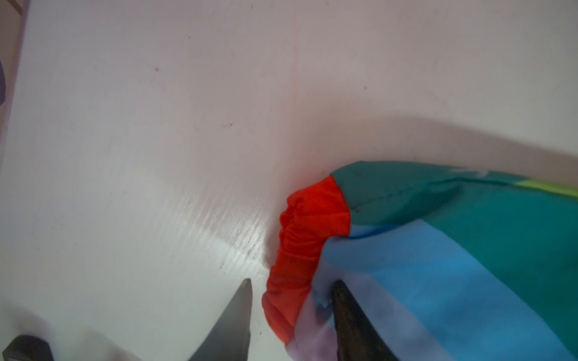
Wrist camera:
[request] Which object has the greater depth, pixel (181, 307) or pixel (271, 165)?
[reply] pixel (181, 307)
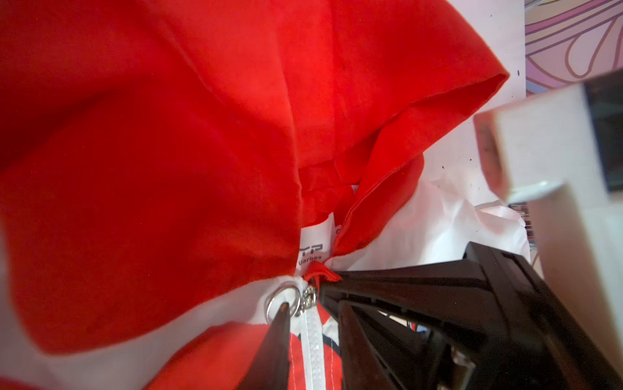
[request] Which object has the greater depth, pixel (468, 339) or pixel (140, 58)?
[reply] pixel (468, 339)
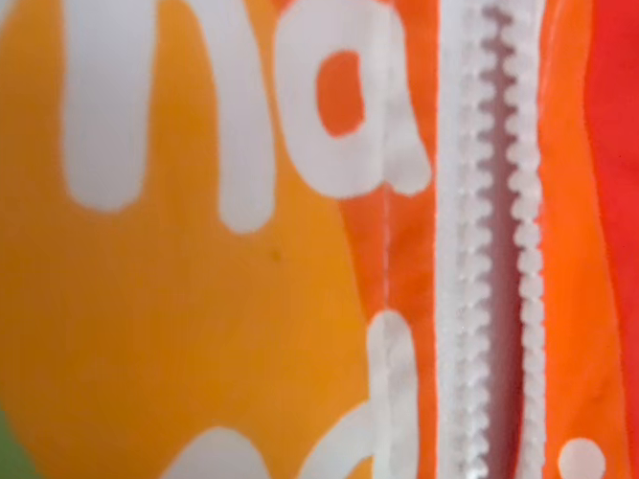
[request] Which object has the greater depth, pixel (156, 166) or pixel (487, 121)?
[reply] pixel (487, 121)
